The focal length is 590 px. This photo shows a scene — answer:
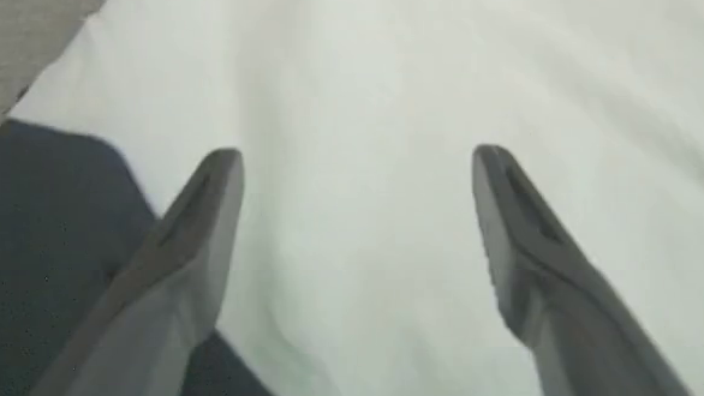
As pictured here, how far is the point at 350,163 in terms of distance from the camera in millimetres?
156

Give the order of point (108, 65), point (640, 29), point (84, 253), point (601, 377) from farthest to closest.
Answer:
point (640, 29), point (108, 65), point (84, 253), point (601, 377)

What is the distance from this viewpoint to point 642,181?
176mm

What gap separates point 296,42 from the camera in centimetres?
17.1

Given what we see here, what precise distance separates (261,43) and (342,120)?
3.4cm

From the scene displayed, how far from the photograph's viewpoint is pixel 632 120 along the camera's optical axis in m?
0.19

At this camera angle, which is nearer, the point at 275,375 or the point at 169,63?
the point at 275,375

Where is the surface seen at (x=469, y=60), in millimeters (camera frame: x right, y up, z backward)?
(39, 47, -194)

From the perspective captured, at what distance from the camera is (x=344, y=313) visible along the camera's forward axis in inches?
5.37

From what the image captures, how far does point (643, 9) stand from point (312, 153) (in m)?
0.14

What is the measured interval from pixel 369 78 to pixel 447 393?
91mm

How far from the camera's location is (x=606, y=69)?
196 mm

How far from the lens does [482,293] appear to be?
5.70 inches

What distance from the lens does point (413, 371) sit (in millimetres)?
134

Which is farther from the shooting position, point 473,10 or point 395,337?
point 473,10

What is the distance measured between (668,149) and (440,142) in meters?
0.07

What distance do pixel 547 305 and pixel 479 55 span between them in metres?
0.13

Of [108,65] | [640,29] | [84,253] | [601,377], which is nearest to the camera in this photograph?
[601,377]

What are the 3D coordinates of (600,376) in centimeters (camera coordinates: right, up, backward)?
(2.8, -2.0, -7.0)

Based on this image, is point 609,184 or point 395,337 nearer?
point 395,337

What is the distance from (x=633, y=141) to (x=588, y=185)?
2.7 cm

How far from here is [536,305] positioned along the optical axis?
83 millimetres

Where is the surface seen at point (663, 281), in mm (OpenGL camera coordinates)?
(83, -22, -162)
